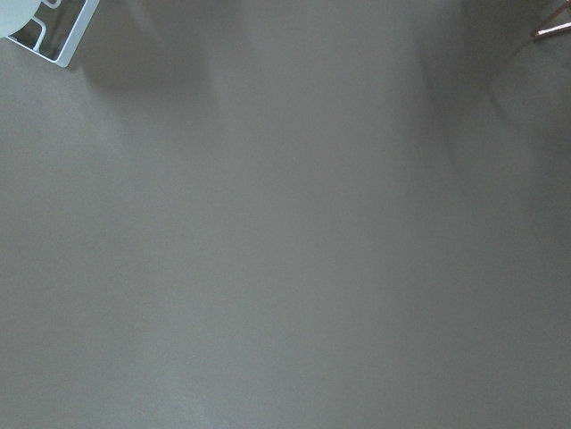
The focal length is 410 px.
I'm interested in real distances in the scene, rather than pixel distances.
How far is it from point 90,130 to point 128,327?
0.599 ft

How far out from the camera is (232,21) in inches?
14.24

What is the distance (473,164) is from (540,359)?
0.561 ft

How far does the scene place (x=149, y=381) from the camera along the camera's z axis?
37.8 centimetres

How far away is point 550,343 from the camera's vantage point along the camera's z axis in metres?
0.342

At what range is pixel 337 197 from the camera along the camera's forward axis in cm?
35.7

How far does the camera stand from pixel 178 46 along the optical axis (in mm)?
367

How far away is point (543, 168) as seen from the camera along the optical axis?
1.112ft

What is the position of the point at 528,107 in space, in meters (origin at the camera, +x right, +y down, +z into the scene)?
(0.199, -0.089, 0.339)

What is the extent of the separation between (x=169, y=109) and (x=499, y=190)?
0.956ft

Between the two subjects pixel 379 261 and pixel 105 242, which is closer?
pixel 379 261

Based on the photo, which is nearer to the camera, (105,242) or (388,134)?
(388,134)

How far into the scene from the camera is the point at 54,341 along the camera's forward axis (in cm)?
38.7

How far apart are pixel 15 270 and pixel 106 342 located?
0.364 feet

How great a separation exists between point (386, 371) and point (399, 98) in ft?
0.761

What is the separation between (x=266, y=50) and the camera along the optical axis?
0.360 m

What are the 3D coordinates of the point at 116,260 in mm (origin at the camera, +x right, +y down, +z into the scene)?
(-155, 40, 379)

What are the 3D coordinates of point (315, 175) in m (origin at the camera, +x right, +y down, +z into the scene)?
(0.025, -0.036, 0.358)

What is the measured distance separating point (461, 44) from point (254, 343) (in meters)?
0.309

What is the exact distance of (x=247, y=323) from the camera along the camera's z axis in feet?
1.207
